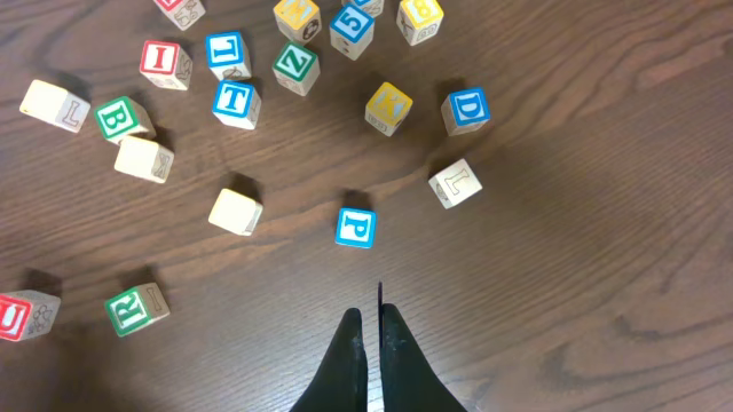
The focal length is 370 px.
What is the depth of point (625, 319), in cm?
33.7
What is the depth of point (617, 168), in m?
0.357
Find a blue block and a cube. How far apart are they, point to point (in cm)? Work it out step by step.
Blue block: at (357, 221), depth ≈ 30.7 cm
Cube: at (139, 307), depth ≈ 29.0 cm
Difference across the image ≈ 18.5 cm
Depth difference = 30.7 − 29.0 = 1.7 cm
Straight-line distance = √(difference across the image² + depth difference²) = √(18.5² + 1.7²) = 18.6 cm
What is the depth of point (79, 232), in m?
0.326
